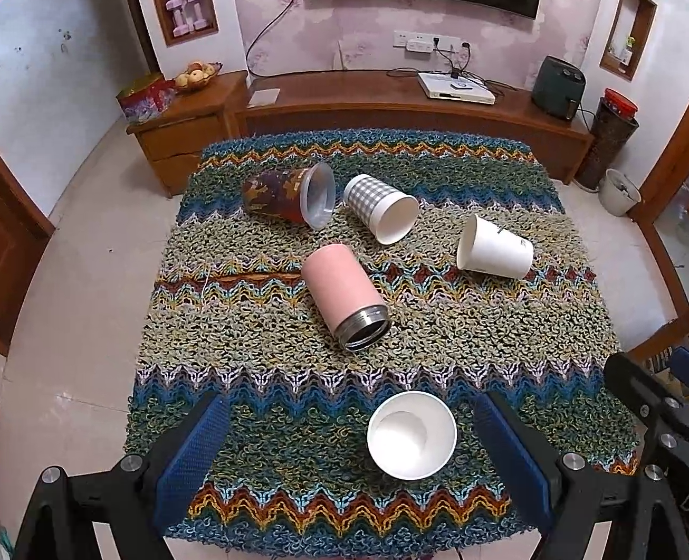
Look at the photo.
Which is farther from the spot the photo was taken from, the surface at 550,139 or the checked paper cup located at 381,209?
the surface at 550,139
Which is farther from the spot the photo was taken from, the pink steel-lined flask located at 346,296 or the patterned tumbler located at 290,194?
the patterned tumbler
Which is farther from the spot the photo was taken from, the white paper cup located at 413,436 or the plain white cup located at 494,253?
the plain white cup
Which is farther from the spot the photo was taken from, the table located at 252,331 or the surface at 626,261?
the surface at 626,261
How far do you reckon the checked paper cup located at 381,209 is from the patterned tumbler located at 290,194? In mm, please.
~114 millimeters
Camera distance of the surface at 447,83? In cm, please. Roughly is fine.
~125 centimeters
